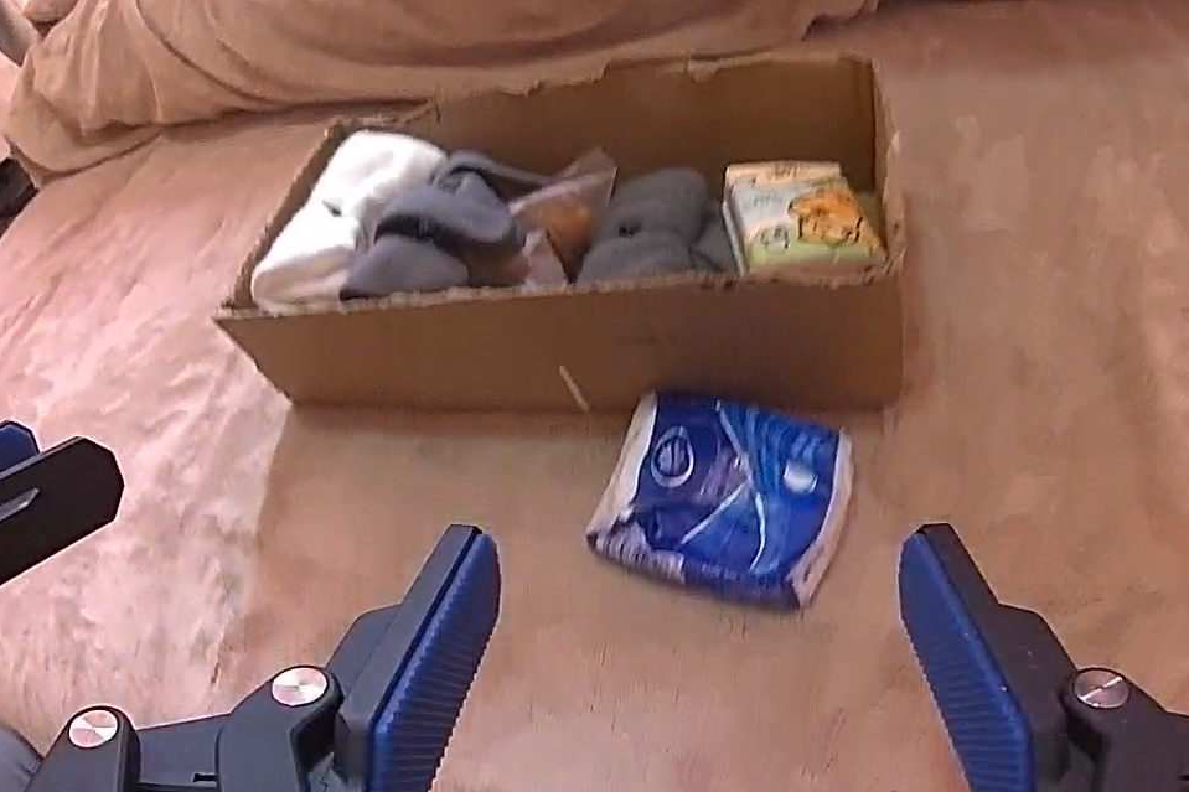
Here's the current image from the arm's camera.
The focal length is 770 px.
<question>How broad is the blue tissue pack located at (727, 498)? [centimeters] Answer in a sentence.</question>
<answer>The blue tissue pack located at (727, 498) is approximately 7.2 cm in width.</answer>
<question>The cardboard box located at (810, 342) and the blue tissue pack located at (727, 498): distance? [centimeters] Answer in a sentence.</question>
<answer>The direct distance between the cardboard box located at (810, 342) and the blue tissue pack located at (727, 498) works out to 5.2 cm.</answer>
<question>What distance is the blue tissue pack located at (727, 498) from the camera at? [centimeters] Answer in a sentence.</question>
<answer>The scene depth at the blue tissue pack located at (727, 498) is 22.0 cm.</answer>
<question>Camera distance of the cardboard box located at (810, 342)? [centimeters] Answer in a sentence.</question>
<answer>In camera coordinates, the cardboard box located at (810, 342) has a depth of 22.5 cm.</answer>
